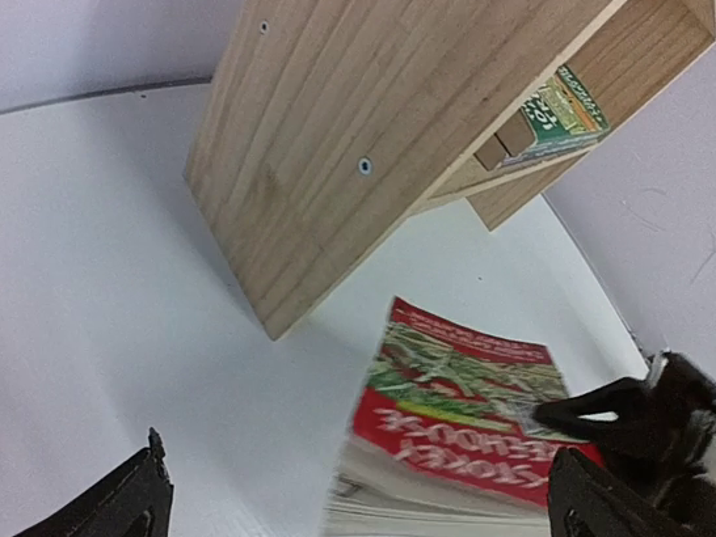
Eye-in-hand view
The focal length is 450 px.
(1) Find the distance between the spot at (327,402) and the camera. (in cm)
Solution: 39.3
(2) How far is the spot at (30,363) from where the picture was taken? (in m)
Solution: 0.278
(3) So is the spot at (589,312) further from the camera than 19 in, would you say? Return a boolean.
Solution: true
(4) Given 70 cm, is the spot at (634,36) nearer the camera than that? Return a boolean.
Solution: true
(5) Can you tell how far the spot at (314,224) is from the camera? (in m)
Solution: 0.298
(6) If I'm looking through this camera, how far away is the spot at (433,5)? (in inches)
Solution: 7.1
